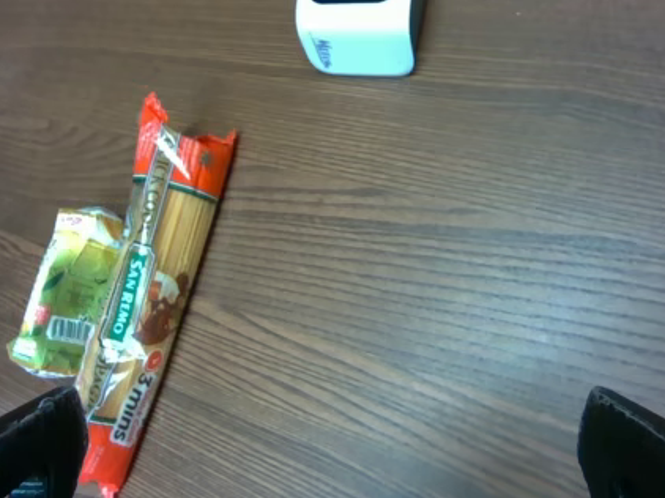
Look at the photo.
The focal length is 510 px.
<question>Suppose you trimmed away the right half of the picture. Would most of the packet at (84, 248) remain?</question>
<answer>yes</answer>
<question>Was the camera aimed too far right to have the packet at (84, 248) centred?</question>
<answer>yes</answer>
